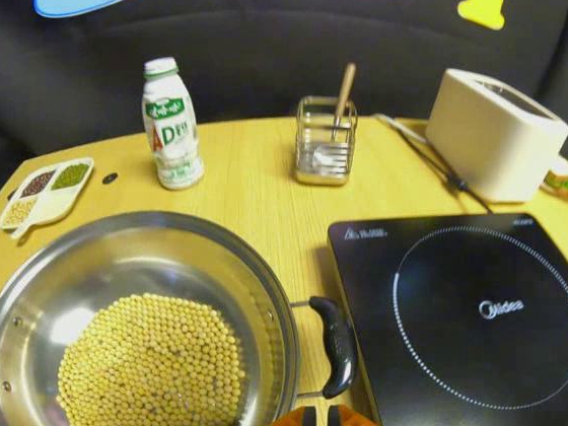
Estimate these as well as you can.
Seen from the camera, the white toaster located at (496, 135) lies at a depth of 35.5 centimetres.
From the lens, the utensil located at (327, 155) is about 42.9 centimetres away.
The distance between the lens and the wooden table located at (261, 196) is 42.7 centimetres.
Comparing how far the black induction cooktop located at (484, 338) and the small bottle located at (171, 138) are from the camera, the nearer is the black induction cooktop.
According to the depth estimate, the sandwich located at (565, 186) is 39.5 centimetres from the camera.
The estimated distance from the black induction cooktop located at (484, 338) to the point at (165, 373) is 25.6 centimetres.
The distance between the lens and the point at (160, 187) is 45.6 centimetres.
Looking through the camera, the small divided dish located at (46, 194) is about 42.6 centimetres away.
